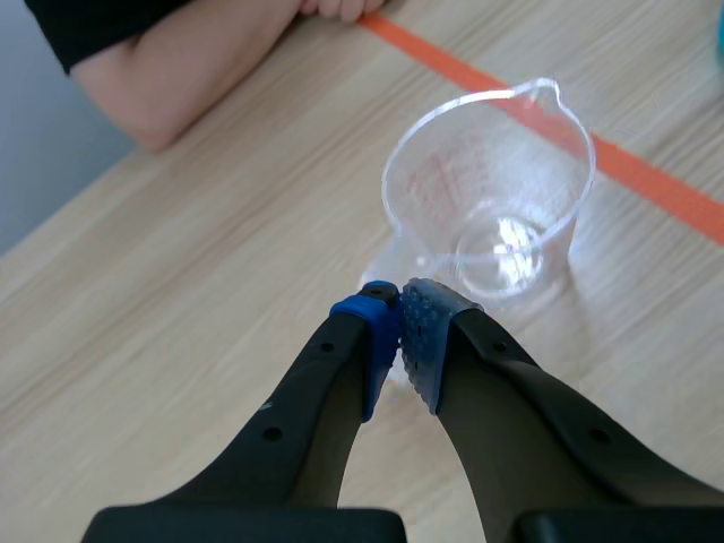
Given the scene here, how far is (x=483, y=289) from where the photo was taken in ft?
0.87

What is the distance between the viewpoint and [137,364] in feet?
1.12

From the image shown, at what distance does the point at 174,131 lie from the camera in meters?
0.45

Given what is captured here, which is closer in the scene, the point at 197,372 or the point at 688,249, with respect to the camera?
the point at 688,249

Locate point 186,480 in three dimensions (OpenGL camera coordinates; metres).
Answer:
(-0.114, -0.127, -0.281)

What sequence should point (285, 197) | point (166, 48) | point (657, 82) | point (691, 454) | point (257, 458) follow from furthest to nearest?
point (166, 48) > point (285, 197) > point (657, 82) > point (691, 454) > point (257, 458)

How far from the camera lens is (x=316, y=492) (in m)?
0.07

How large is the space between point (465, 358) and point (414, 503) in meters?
0.17

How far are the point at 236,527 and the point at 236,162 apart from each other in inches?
16.03

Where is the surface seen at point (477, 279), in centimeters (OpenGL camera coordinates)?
(6.8, 0.1, -27.0)

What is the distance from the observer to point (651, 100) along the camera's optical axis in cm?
28.1

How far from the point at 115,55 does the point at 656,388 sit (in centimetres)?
49.1

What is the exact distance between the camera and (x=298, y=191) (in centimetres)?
36.4

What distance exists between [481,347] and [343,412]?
30mm

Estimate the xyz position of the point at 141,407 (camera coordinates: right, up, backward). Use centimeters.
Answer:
(-16.2, -9.2, -32.1)

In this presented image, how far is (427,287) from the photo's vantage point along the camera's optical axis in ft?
0.36

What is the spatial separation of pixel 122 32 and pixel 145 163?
4.85 inches

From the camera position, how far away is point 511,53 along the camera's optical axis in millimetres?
345

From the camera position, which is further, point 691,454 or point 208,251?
point 208,251

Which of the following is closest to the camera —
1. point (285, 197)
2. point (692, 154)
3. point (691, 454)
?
point (691, 454)

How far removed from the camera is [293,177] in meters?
0.37

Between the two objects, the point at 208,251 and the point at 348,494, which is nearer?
the point at 348,494
